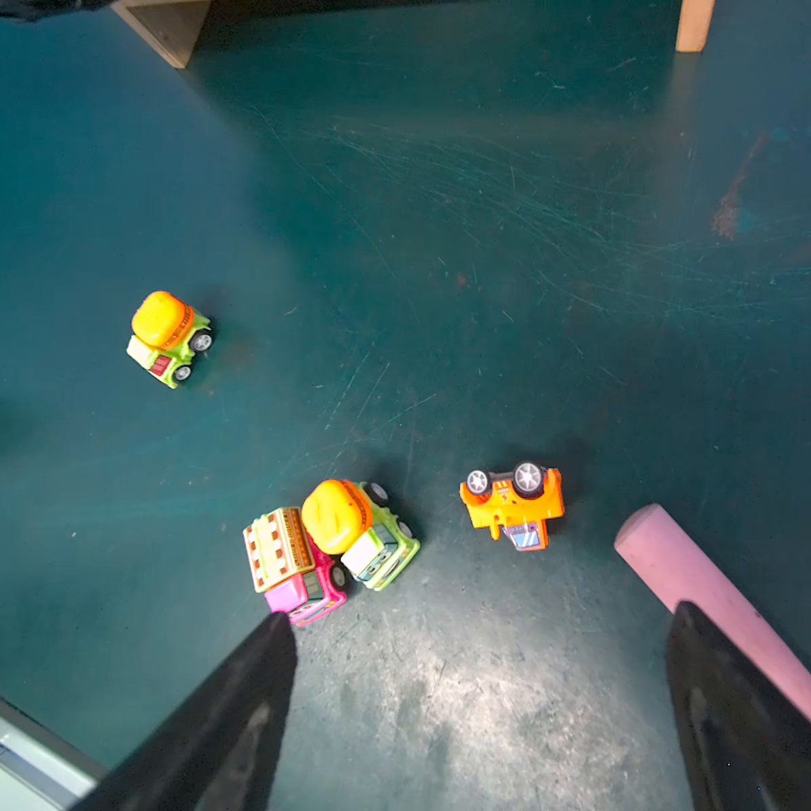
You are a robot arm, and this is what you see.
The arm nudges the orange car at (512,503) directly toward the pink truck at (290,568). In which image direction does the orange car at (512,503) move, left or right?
Left

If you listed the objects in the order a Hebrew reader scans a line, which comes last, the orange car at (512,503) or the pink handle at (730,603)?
The orange car

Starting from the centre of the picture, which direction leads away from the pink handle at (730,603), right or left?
Left

